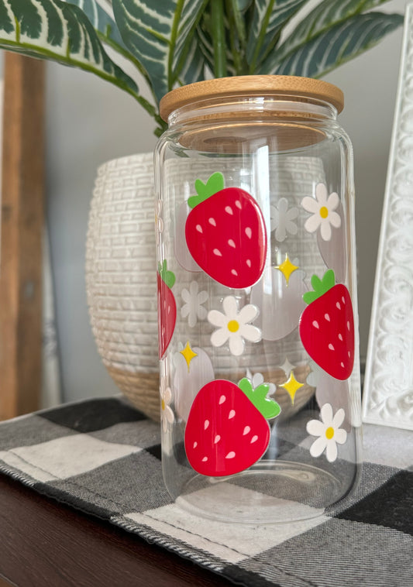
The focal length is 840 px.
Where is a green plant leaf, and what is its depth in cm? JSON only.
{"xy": [333, 45], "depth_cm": 41.4}
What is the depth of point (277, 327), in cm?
31.9
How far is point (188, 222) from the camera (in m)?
0.315
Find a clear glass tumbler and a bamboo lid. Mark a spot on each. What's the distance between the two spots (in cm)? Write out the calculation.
Clear glass tumbler: pixel (257, 299), depth ~ 31.6 cm
Bamboo lid: pixel (251, 89), depth ~ 28.9 cm
Offset in the image plane ~ 7.3 cm
Depth offset = 31.6 - 28.9 = 2.7 cm
Straight-line distance = sqrt(offset in the image plane**2 + depth offset**2) = sqrt(7.3**2 + 2.7**2) = 7.8 cm
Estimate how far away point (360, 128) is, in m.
0.482
